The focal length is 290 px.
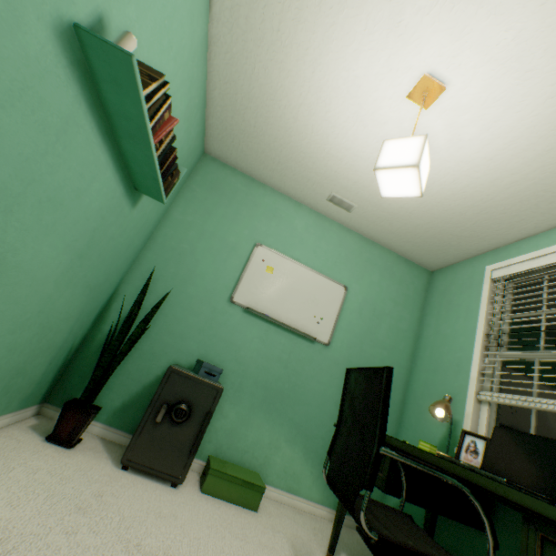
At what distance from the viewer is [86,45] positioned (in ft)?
3.18

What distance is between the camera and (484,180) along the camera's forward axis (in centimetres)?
197

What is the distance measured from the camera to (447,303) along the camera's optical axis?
2.78 meters

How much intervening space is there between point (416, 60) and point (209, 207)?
6.26ft

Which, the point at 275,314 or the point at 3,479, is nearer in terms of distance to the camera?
the point at 3,479

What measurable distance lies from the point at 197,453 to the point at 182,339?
2.81 ft

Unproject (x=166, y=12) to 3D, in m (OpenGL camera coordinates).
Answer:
(-0.51, 1.22, -1.32)

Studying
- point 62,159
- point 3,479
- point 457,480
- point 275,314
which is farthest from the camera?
point 275,314

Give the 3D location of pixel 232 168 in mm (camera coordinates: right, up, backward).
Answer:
(-453, 1096, -2904)

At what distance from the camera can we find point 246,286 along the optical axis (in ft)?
8.62

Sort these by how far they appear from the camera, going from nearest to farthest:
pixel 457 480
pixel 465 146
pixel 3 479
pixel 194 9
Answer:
pixel 457 480 < pixel 3 479 < pixel 194 9 < pixel 465 146

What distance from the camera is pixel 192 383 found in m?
1.96

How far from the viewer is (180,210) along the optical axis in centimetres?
266

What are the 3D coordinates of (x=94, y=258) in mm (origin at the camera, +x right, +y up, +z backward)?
(-1103, 117, -1765)

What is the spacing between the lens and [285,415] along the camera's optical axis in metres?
2.46

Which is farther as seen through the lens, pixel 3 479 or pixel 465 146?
pixel 465 146

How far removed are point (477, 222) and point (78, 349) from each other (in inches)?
128

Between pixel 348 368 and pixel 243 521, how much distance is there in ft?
3.70

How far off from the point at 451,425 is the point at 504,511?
0.58m

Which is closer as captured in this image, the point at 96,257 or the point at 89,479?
the point at 89,479

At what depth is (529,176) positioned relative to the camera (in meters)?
1.82

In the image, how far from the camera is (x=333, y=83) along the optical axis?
69.6 inches

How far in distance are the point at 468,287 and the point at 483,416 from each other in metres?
1.10
